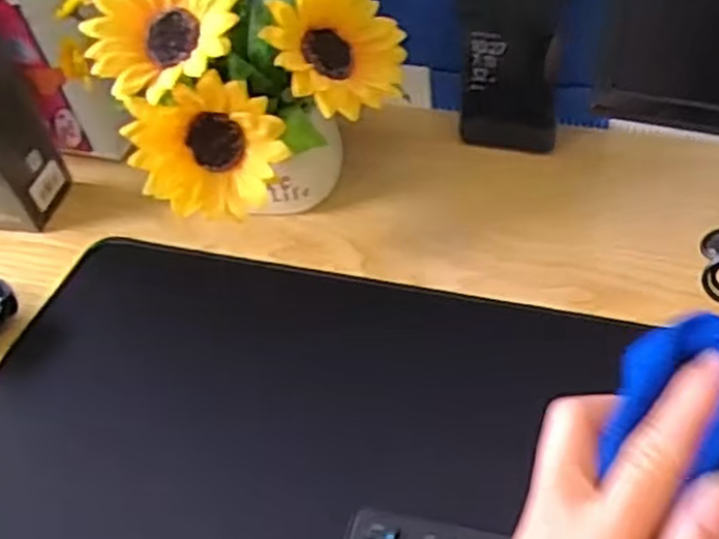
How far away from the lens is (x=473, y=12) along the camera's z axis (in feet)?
1.955

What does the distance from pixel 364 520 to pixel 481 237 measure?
252 millimetres

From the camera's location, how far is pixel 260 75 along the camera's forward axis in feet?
1.791

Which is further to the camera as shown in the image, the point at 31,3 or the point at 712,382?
the point at 31,3

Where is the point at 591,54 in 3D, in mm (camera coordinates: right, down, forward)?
(175, -160, 582)

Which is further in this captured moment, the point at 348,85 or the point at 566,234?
the point at 566,234

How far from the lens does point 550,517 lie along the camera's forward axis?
25.6 centimetres

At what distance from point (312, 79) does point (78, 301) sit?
22.0cm

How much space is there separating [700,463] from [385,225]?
0.394m

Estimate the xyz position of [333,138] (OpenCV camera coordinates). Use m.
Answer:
(-0.016, -0.099, 0.617)

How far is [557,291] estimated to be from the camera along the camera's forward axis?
20.48 inches

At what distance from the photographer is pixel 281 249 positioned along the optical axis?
58.1 centimetres

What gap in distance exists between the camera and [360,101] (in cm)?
50.3

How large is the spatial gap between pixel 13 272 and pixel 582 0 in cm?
44.4

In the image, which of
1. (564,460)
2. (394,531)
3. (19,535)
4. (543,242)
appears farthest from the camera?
(543,242)

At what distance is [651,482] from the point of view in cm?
23.2

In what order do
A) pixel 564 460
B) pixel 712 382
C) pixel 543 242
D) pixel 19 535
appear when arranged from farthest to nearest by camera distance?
1. pixel 543 242
2. pixel 19 535
3. pixel 564 460
4. pixel 712 382

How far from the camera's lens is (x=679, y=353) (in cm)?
24.1

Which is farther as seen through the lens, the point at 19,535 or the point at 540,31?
the point at 540,31

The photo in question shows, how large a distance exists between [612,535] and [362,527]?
0.620 ft

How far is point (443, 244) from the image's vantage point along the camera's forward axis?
0.578 meters

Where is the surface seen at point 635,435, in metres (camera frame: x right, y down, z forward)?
(0.090, 0.054, 0.242)

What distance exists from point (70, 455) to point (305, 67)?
0.284 metres
